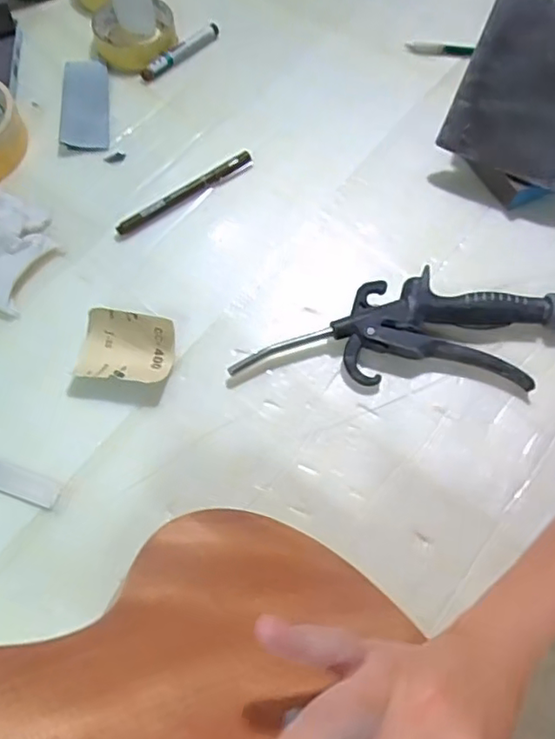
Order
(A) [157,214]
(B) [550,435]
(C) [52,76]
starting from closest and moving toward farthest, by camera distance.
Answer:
1. (B) [550,435]
2. (A) [157,214]
3. (C) [52,76]

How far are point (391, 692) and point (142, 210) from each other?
0.430m

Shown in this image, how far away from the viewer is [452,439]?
46.4cm

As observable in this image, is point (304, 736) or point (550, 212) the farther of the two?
point (550, 212)

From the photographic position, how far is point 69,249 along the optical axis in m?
0.529

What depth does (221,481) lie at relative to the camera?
0.450 meters

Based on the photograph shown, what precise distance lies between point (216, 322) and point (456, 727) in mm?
345

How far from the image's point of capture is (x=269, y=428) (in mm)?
464

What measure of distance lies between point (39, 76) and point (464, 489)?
1.819 feet

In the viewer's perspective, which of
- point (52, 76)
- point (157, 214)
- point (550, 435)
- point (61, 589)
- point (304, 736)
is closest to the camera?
point (304, 736)

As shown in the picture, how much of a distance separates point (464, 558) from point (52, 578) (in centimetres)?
28.3

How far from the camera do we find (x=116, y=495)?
1.462 feet

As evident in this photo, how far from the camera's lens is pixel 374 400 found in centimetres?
47.3

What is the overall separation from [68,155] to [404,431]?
39.2 centimetres

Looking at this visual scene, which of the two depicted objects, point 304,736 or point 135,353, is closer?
point 304,736

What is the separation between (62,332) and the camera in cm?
49.7

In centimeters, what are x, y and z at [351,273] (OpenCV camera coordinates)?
(6.3, -8.2, 52.7)

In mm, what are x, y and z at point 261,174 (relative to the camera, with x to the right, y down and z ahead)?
(-15, -175, 554)

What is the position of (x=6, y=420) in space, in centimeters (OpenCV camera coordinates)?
(-20.6, 3.9, 46.4)

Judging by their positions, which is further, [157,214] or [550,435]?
[157,214]

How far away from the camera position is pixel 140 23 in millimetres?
630

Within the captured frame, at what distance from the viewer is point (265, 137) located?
1.905ft

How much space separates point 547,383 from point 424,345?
0.103 metres
